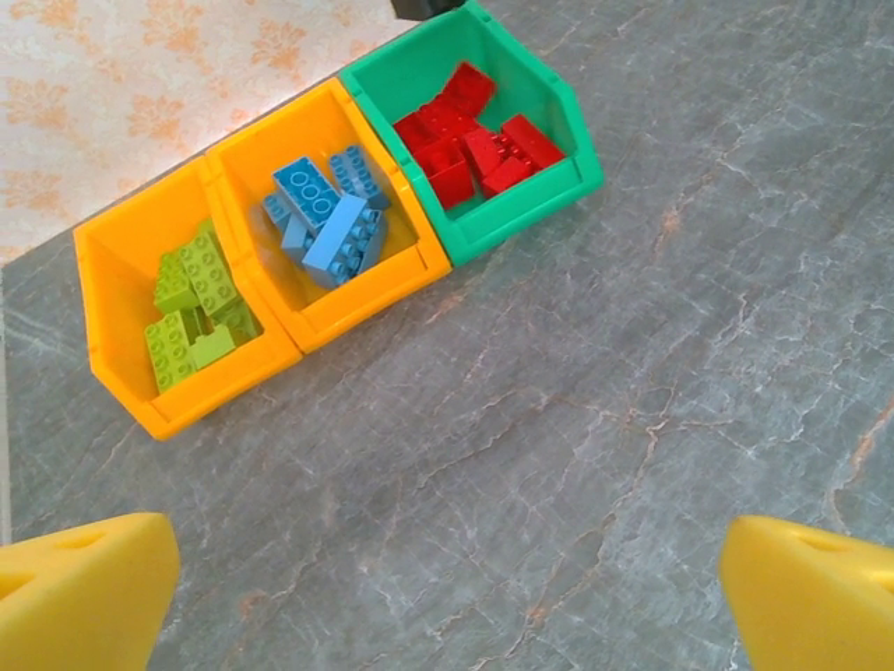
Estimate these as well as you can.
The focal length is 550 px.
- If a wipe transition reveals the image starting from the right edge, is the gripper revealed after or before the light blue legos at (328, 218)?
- before
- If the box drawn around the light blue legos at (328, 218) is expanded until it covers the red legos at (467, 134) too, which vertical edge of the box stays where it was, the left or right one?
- left
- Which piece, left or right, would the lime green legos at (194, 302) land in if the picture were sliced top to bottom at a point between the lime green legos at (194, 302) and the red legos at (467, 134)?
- left
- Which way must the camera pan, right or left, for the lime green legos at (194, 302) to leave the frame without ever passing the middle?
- right
